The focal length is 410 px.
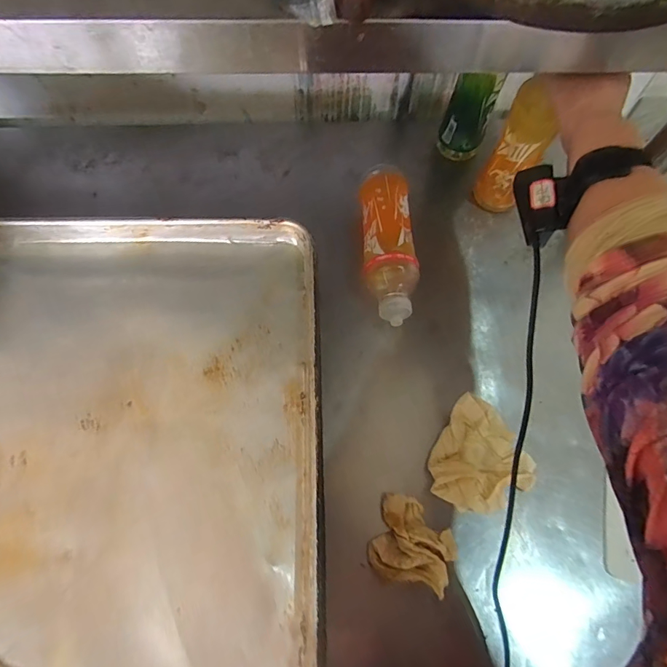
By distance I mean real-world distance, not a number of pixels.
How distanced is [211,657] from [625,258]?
0.429 meters

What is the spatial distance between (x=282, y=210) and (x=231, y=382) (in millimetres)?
311

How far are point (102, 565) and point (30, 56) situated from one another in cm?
42.3

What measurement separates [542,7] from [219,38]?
0.235 metres

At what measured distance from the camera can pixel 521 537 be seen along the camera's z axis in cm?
44.4

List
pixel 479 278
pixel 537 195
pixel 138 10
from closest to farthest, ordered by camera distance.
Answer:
pixel 138 10, pixel 537 195, pixel 479 278

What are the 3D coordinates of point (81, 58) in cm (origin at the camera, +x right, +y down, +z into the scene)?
(-20.6, -22.5, 33.5)

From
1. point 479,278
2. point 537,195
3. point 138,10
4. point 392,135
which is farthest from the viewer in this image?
point 392,135

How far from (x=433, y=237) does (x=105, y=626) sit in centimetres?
67.4

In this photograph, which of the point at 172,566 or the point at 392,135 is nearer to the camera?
the point at 172,566

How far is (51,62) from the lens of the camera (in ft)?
1.107

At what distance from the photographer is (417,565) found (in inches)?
15.96

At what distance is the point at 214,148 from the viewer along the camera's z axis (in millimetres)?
656

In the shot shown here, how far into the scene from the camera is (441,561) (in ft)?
1.346

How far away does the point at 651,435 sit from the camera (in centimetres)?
21.4

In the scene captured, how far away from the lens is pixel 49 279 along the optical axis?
0.462 meters

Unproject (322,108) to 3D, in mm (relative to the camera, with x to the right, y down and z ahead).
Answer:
(-18, -388, 705)

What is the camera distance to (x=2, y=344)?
0.435m

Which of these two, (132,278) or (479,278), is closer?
(132,278)

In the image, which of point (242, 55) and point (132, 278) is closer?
point (242, 55)

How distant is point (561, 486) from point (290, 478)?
31.1 cm

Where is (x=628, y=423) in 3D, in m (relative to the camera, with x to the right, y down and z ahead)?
(0.167, 0.051, 0.232)

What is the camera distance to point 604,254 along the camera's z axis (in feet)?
0.975
